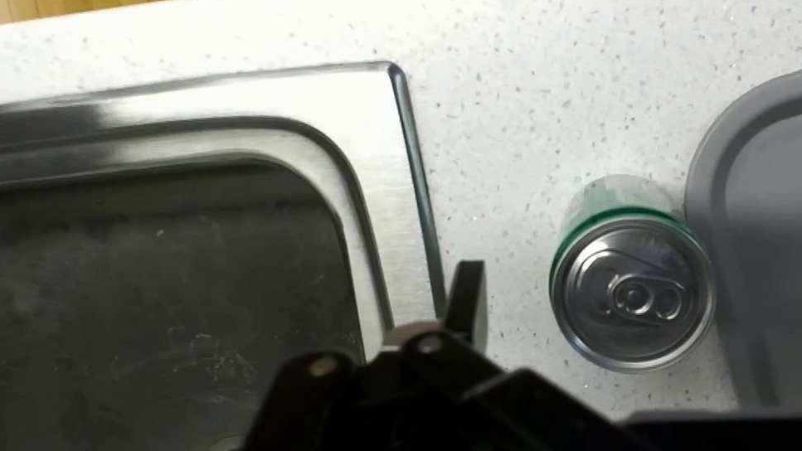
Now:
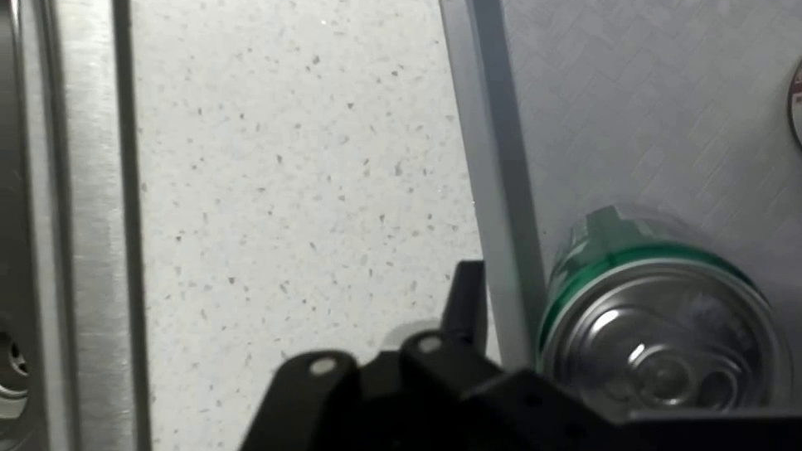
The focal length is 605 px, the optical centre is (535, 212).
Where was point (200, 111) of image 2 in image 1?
[502, 335]
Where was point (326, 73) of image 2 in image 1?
hidden
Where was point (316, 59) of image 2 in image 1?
hidden
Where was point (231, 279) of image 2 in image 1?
out of view
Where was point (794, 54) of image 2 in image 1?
out of view
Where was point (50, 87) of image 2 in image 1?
[386, 329]
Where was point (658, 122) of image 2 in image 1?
out of view
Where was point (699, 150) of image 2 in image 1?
out of view
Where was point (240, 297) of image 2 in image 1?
out of view
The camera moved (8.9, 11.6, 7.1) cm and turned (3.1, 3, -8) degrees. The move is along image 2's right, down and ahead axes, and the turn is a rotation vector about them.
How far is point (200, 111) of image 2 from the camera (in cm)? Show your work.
Same point in image 1: (502, 335)
Lens distortion: small
Corrected for the turn = (502, 335) rotated by (-3.1, -3, 8) degrees = (450, 362)
Shift in y = 362 - 111 = 251 px
Pixels from centre = 362 - 212 = 150 px
Depth = (focal length × move down - pixels from centre × move ahead) / shift = (605 × 11.6 - 150 × 7.1) / 251 = (7018 - 1065) / 251 = 5953 / 251 = 23.7 cm
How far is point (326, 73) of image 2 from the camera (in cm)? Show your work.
Same point in image 1: hidden, so can't triangulate
Depth ≈ 23.4 cm
